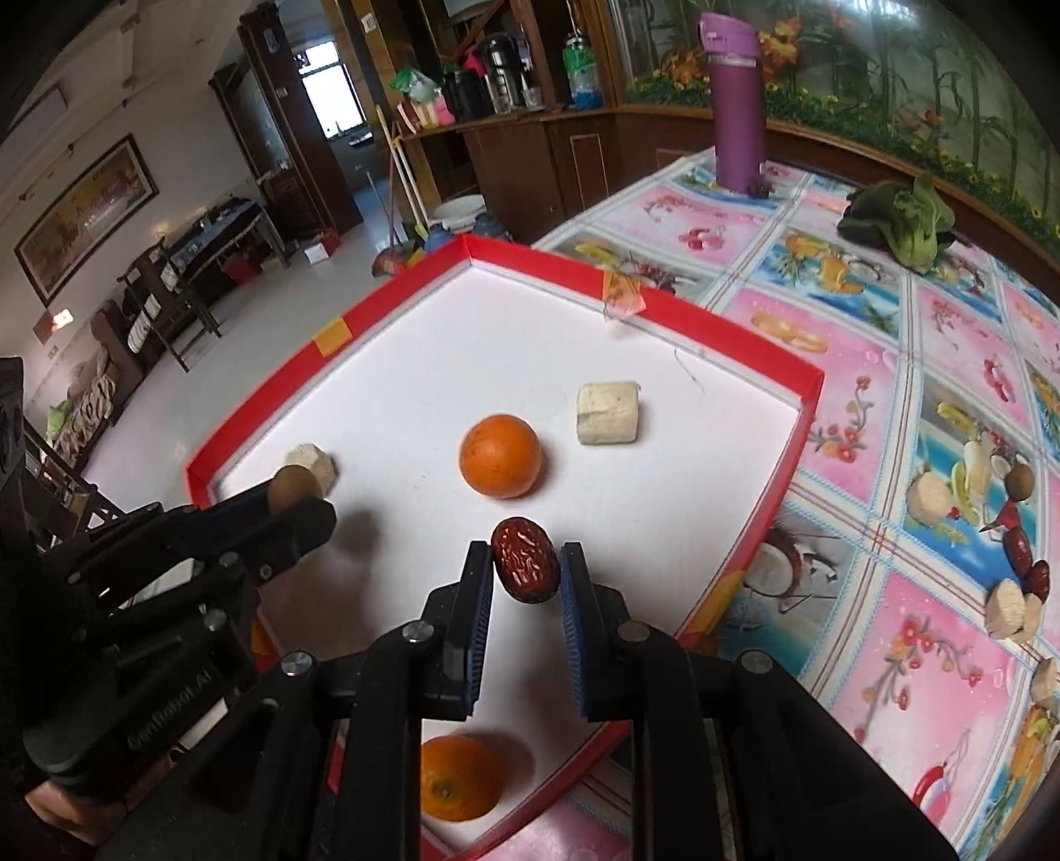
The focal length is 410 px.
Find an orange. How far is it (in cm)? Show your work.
Location: (501, 455)
Opposite edges: (458, 456), (544, 456)
Apparent size = 544 - 458 = 86 px
Actual size ≈ 3.3 cm
Distance from the camera = focal length × actual size / apparent size = 410 × 3.3 / 86 = 15.7 cm
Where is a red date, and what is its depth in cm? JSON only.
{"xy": [524, 560], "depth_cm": 11.3}
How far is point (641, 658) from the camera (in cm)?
6.9
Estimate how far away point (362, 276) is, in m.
2.110
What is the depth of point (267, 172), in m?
2.824
